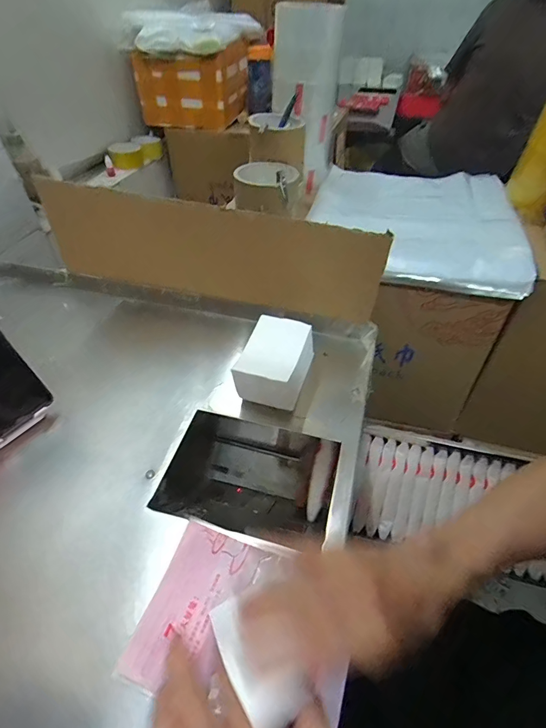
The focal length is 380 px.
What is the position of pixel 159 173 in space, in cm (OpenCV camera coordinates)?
(-35.5, -59.8, 118.6)

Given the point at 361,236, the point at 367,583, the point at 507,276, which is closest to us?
the point at 367,583

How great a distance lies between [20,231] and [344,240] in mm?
664

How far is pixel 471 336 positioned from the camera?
61.3cm

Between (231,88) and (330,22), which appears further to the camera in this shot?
(231,88)

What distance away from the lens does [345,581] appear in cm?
25.3

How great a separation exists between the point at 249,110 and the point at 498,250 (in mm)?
939

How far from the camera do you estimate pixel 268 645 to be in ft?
0.815

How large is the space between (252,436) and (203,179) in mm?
1126

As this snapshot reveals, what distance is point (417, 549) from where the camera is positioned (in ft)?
0.948

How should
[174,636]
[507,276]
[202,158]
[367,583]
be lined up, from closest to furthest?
1. [367,583]
2. [174,636]
3. [507,276]
4. [202,158]

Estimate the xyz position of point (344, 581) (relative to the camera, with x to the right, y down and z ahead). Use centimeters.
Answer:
(4.8, 14.6, 25.4)

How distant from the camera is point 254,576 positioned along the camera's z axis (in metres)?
0.314

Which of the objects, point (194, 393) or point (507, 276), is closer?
point (194, 393)

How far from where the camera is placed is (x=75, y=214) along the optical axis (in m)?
0.519

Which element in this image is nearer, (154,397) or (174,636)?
(174,636)

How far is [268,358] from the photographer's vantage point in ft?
1.393

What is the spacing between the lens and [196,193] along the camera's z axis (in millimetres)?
1395

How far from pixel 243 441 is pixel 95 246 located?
35.8cm

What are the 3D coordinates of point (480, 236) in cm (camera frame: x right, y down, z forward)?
(31.5, -19.4, 57.3)

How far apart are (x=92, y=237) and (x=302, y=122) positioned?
1.287 feet

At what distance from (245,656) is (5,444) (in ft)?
1.131

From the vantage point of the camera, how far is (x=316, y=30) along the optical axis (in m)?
0.580
